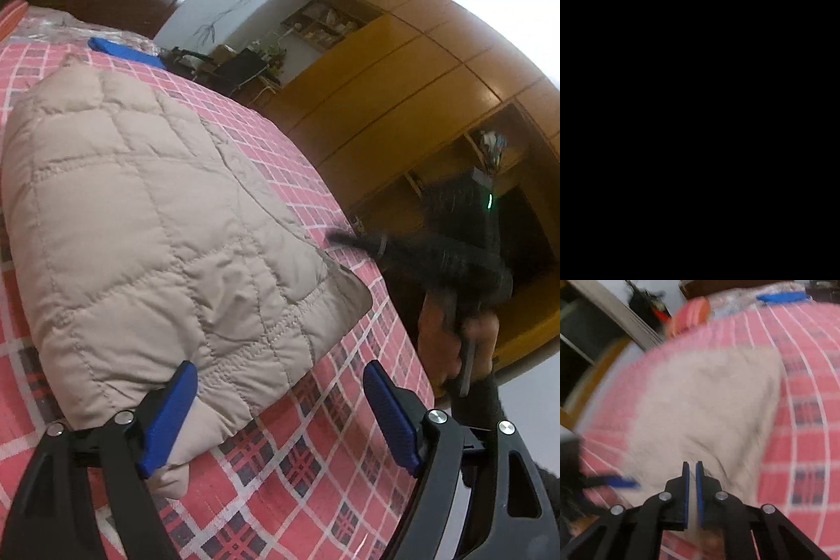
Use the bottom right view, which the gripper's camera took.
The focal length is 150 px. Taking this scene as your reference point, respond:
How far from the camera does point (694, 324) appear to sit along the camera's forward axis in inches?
52.07

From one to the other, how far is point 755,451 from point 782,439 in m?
0.051

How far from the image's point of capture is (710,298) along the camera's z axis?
212.5 cm

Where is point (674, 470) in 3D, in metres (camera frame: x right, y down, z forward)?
(-0.035, 0.071, 0.205)

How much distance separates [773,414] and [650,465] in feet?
0.693

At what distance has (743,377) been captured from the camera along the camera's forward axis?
0.790ft

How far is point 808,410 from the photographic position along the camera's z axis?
0.194 meters

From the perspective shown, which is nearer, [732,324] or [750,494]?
[750,494]

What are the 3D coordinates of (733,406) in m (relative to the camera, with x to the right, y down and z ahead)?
(0.046, -0.019, 0.208)

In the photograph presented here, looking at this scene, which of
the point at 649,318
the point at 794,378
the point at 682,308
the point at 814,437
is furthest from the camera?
the point at 649,318

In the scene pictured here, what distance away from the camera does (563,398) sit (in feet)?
4.203

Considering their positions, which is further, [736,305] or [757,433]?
[736,305]

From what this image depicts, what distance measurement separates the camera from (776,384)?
22.4 centimetres

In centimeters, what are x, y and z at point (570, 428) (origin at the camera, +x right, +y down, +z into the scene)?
(-146.3, 7.5, 128.7)

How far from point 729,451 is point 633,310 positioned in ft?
9.102

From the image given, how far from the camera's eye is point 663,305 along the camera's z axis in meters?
2.167

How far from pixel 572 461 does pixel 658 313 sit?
2.801 m

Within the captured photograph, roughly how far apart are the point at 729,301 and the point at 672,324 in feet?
3.474

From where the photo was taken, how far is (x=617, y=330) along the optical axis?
1.848 m

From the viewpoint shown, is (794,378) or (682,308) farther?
(682,308)

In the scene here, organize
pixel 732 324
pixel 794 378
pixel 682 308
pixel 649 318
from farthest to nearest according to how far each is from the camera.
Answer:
pixel 649 318, pixel 682 308, pixel 732 324, pixel 794 378

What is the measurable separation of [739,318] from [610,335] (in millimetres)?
2137

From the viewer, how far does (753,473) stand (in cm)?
17.5
